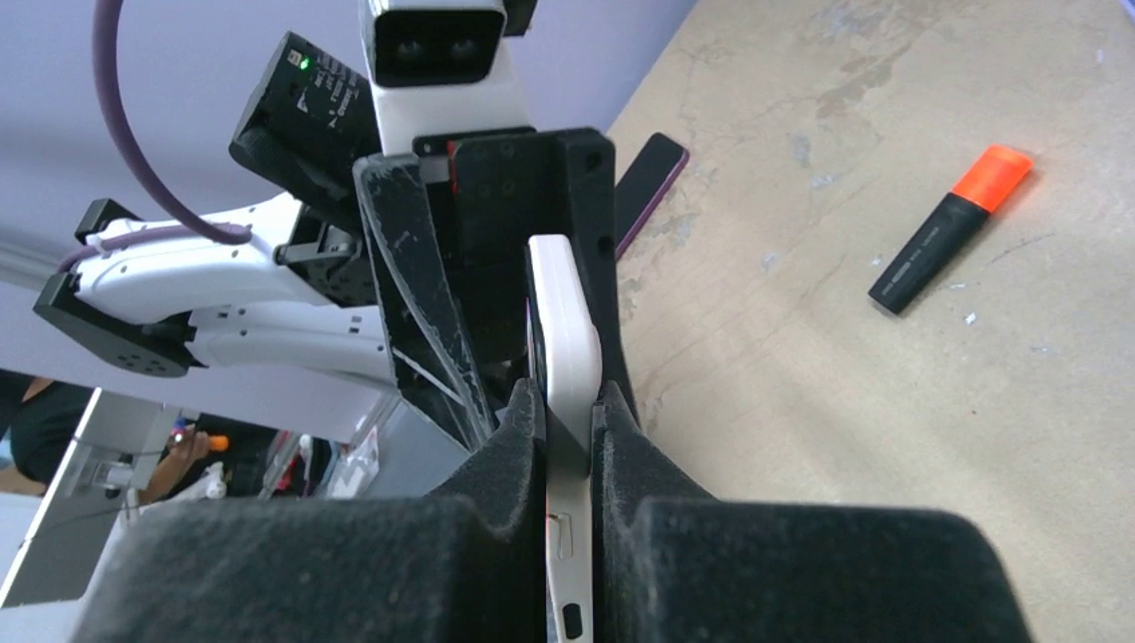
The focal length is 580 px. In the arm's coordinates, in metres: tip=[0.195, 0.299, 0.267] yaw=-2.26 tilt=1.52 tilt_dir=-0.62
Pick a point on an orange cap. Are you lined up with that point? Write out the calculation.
Orange cap: at (1003, 166)
Where the gripper would land if it went straight down: (974, 542)
Error right in the picture ≈ 0.087 m
Error up in the picture ≈ 0.181 m
Picture right, in the arm's axes = (cos(yaw), sin(yaw)) = (cos(-2.26), sin(-2.26)) = (-0.636, -0.772)
Picture up, in the arm's axes = (-sin(yaw), cos(yaw)) = (0.772, -0.636)
Move = error right · picture right + error up · picture up = 0.087 · (-0.636, -0.772) + 0.181 · (0.772, -0.636) = (0.084, -0.182) m
New position = tip + move = (0.195, 0.299) + (0.084, -0.182) = (0.279, 0.117) m
Length of the move = √(0.084² + (-0.182)²) = 0.200 m
Lined up (within 0.02 m)? 0.200 ≥ 0.02, so no
